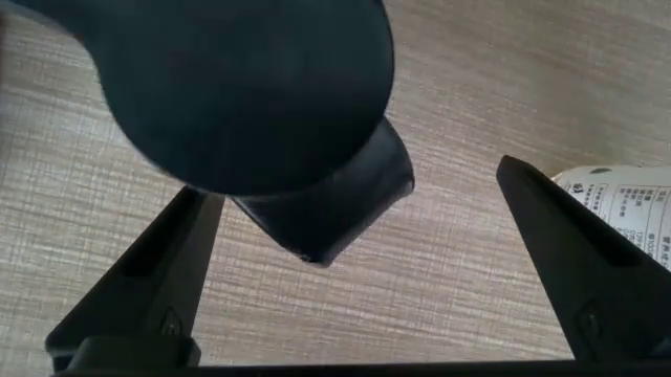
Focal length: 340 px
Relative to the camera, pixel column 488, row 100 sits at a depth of 183 millimetres.
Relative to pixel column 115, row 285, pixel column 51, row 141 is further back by 83 millimetres.
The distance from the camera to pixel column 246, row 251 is 162 millimetres.
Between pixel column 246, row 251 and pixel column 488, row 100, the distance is 147 millimetres.
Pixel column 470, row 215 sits 179 millimetres from the camera.
